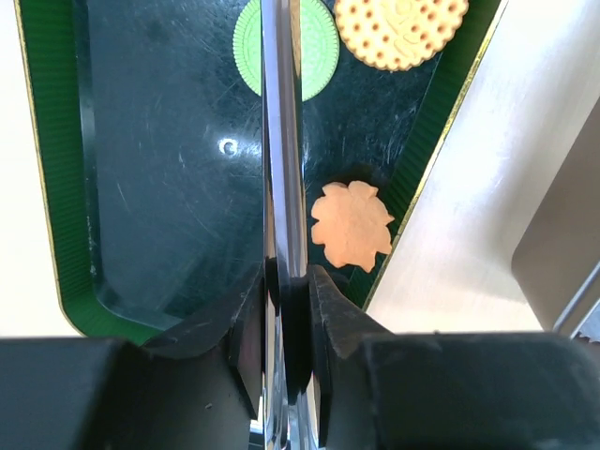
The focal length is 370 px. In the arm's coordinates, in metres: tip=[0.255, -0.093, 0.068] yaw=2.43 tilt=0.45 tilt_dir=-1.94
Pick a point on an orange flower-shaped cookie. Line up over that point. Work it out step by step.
Orange flower-shaped cookie: at (352, 217)
Spot straight below the gripper: (288, 270)
Gap right in the picture ≈ 0.024 m
Gap up in the picture ≈ 0.010 m
Picture right, in the arm's axes = (cos(yaw), sin(yaw)) = (cos(2.43), sin(2.43)) = (-0.757, 0.653)
Picture up, in the arm's axes = (-sin(yaw), cos(yaw)) = (-0.653, -0.757)
Move = gap right × picture right + gap up × picture up = 0.024 × (-0.757, 0.653) + 0.010 × (-0.653, -0.757) = (-0.025, 0.008) m
New position = tip + move = (0.255, -0.093) + (-0.025, 0.008) = (0.230, -0.085) m
Distance to move = √((-0.025)² + 0.008²) = 0.026 m
Lined up before the move (within 0.02 m)? 0.026 ≥ 0.02, so no
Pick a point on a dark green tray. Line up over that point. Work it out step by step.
Dark green tray: at (47, 21)
Spot straight below the gripper: (288, 270)
Gap right in the picture ≈ -0.112 m
Gap up in the picture ≈ 0.093 m
Picture right, in the arm's axes = (cos(yaw), sin(yaw)) = (cos(2.43), sin(2.43)) = (-0.757, 0.653)
Picture up, in the arm's axes = (-sin(yaw), cos(yaw)) = (-0.653, -0.757)
Move = gap right × picture right + gap up × picture up = -0.112 × (-0.757, 0.653) + 0.093 × (-0.653, -0.757) = (0.024, -0.144) m
New position = tip + move = (0.255, -0.093) + (0.024, -0.144) = (0.279, -0.237) m
Distance to move = √(0.024² + (-0.144)²) = 0.146 m
Lined up before the move (within 0.02 m)? 0.146 ≥ 0.02, so no
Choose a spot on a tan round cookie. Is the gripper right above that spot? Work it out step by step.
Tan round cookie: at (392, 35)
Spot straight below the gripper: (288, 270)
Gap right in the picture ≈ 0.035 m
Gap up in the picture ≈ 0.085 m
Picture right, in the arm's axes = (cos(yaw), sin(yaw)) = (cos(2.43), sin(2.43)) = (-0.757, 0.653)
Picture up, in the arm's axes = (-sin(yaw), cos(yaw)) = (-0.653, -0.757)
Move = gap right × picture right + gap up × picture up = 0.035 × (-0.757, 0.653) + 0.085 × (-0.653, -0.757) = (-0.082, -0.041) m
New position = tip + move = (0.255, -0.093) + (-0.082, -0.041) = (0.173, -0.134) m
Distance to move = √((-0.082)² + (-0.041)²) = 0.092 m
Lined up (within 0.02 m)? 0.092 ≥ 0.02, so no
